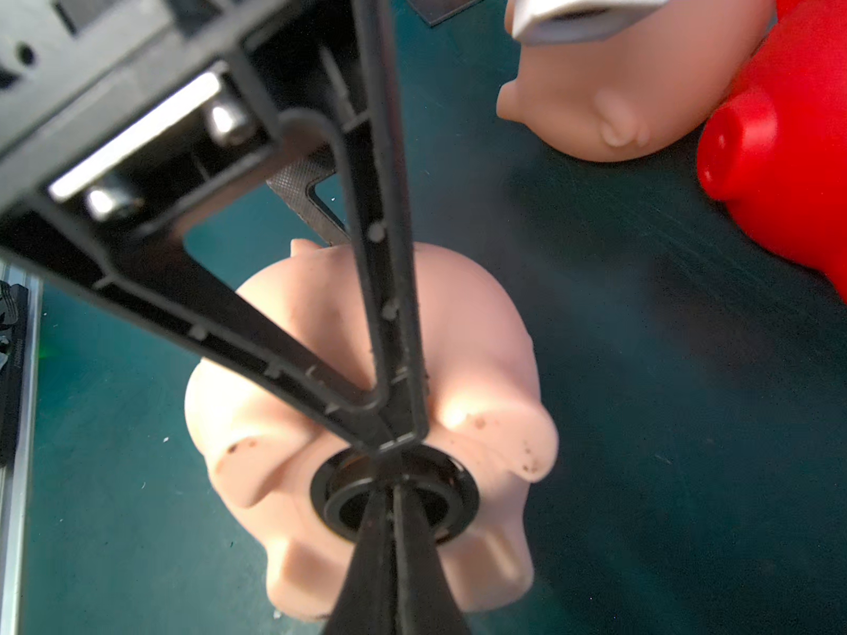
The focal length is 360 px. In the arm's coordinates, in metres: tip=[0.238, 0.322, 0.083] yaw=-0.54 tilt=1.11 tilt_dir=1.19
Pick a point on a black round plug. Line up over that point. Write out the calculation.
Black round plug: pixel (333, 500)
Where the gripper would land: (384, 505)
Offset right in the image ≈ -0.010 m
Offset up in the image ≈ 0.000 m
Image right, in the arm's axes = (cos(yaw), sin(yaw)) = (cos(-0.54), sin(-0.54)) = (0.858, -0.514)
Image up, in the arm's axes = (-sin(yaw), cos(yaw)) = (0.514, 0.858)
Move = offset right × image right + offset up × image up = -0.010 × (0.858, -0.514) + 0.000 × (0.514, 0.858) = (-0.009, 0.005) m
New position = tip + move = (0.238, 0.322) + (-0.009, 0.005) = (0.229, 0.327) m
Distance to move = √((-0.009)² + 0.005²) = 0.010 m
Lined up to begin with (within 0.02 m)? 0.010 < 0.02, so yes
